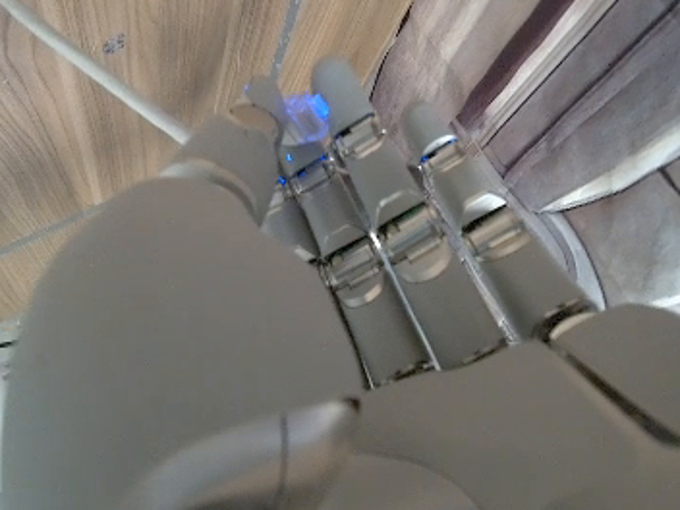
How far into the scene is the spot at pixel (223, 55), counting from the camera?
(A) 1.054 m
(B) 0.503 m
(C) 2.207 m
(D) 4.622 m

(B) 0.503 m

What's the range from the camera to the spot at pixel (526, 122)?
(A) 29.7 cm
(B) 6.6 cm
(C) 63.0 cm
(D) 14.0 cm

(C) 63.0 cm

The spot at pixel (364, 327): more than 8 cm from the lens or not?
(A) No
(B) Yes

(B) Yes

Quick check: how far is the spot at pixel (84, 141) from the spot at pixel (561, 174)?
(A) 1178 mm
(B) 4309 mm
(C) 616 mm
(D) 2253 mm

(C) 616 mm

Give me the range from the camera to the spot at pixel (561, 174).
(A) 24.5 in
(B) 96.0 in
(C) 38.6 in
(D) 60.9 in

(A) 24.5 in

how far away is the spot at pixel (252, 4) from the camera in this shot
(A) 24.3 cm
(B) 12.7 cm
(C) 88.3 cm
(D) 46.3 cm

(D) 46.3 cm

